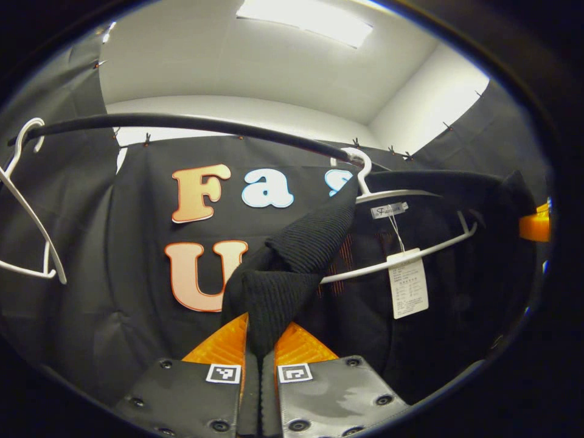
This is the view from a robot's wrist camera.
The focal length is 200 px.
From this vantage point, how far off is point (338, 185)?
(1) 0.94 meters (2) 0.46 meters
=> 1
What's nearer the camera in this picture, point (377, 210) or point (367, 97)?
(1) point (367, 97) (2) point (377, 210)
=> 2
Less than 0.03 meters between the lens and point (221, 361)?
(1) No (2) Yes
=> 1
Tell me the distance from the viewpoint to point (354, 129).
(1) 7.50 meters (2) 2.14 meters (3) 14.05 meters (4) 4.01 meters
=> 2
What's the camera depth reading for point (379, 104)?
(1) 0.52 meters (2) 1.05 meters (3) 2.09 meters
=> 3
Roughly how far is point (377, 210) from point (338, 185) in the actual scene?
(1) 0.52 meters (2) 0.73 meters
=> 2
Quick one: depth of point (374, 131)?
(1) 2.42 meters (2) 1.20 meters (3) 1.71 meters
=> 1
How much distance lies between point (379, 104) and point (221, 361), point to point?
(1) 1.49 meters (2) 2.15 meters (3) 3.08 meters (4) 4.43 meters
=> 3
